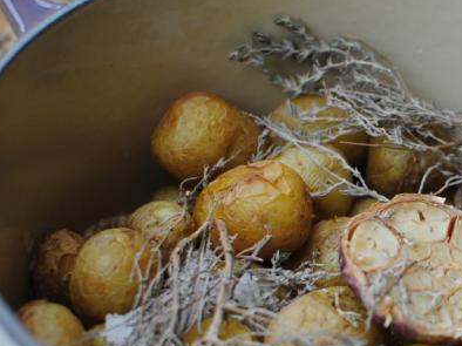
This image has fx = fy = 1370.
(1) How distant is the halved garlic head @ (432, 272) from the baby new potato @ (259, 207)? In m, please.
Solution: approx. 0.056 meters
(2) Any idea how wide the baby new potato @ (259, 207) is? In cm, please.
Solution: approx. 3.5 centimeters
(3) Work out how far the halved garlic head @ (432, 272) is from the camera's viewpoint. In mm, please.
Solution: approx. 410 millimeters
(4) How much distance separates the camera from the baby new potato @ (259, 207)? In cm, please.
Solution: approx. 41.7 centimeters
